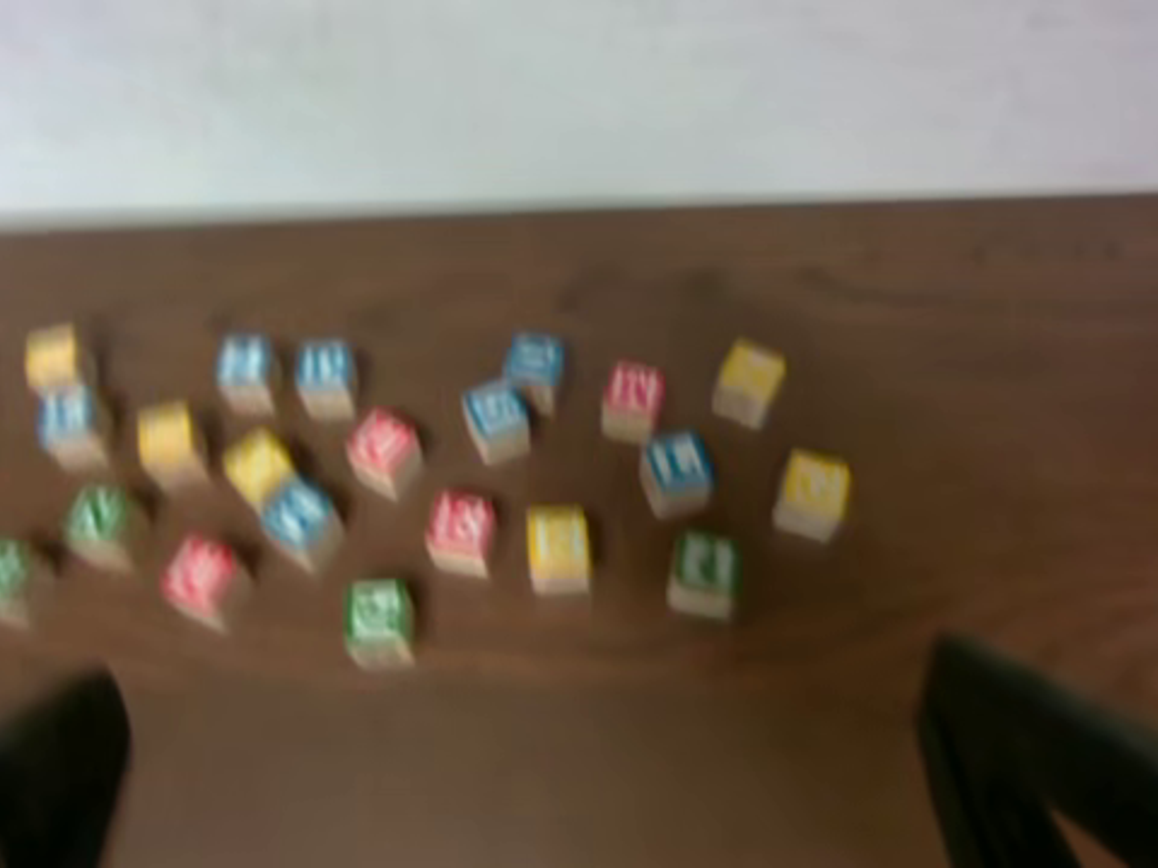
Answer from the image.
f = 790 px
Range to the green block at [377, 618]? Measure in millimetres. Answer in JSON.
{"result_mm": 389}
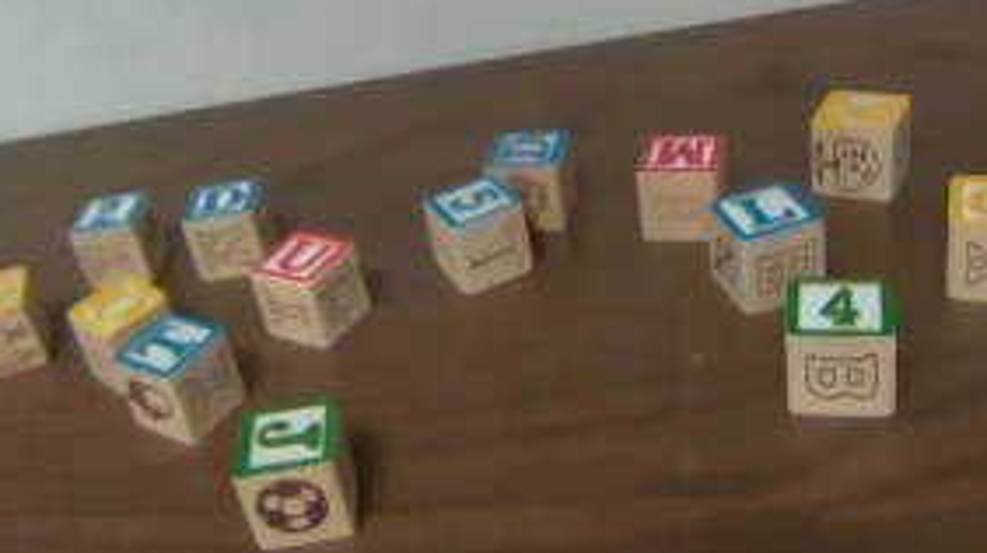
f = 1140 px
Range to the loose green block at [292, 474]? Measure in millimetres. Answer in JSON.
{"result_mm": 326}
